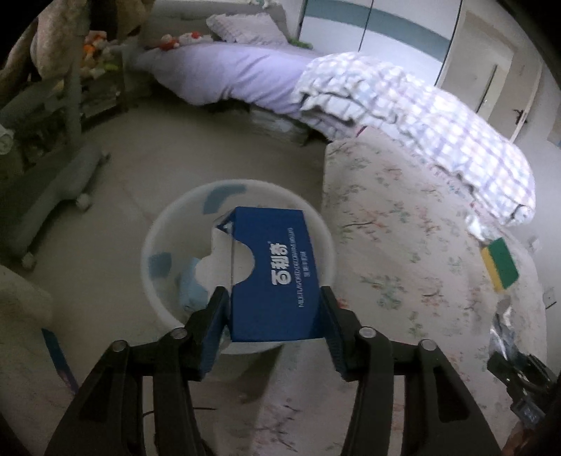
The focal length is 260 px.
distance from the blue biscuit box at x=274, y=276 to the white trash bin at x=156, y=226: 15.4cm
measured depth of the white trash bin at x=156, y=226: 19.9cm
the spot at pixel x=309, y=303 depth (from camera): 10.0cm
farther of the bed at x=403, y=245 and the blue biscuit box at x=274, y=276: The bed
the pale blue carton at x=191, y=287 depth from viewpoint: 18.3cm
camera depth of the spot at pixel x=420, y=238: 23.5cm
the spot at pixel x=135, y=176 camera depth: 64.9cm
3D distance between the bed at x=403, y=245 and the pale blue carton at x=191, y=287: 23.2cm
